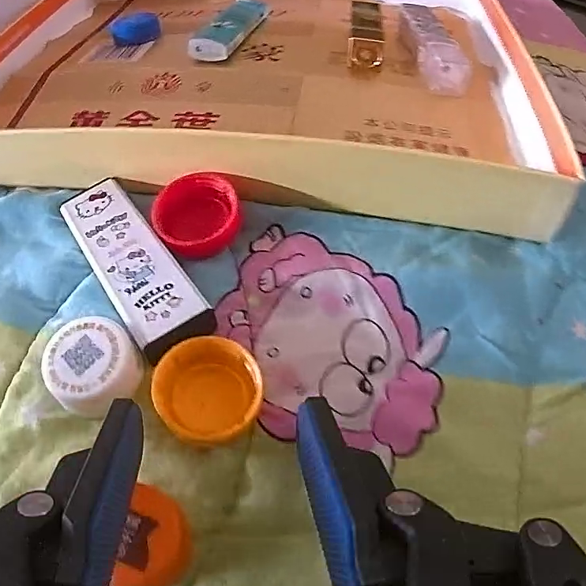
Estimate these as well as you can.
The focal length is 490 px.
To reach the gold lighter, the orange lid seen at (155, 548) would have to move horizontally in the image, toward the right.
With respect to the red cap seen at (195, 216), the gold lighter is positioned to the right in the frame.
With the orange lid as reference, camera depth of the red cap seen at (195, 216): farther.
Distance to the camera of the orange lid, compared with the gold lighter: closer.
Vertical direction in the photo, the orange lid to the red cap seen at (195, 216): up.
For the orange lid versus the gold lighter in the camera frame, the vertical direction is down.
